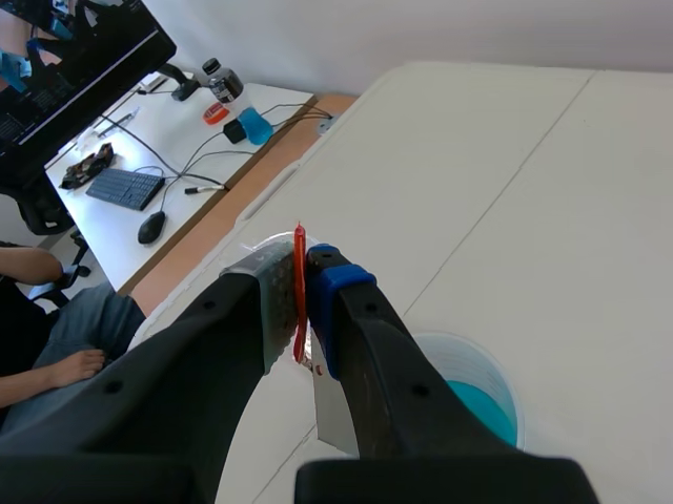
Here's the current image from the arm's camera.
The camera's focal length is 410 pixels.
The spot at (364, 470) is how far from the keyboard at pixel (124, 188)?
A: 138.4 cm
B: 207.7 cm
A
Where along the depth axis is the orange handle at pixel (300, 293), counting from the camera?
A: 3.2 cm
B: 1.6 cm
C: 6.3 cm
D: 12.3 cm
D
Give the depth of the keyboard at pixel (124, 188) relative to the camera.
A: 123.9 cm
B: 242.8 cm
A
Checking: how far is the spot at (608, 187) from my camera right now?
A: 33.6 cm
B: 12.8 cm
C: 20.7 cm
A
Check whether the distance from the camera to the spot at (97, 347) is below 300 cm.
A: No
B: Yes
B
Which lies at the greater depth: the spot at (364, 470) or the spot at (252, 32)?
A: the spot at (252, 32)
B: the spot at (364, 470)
A
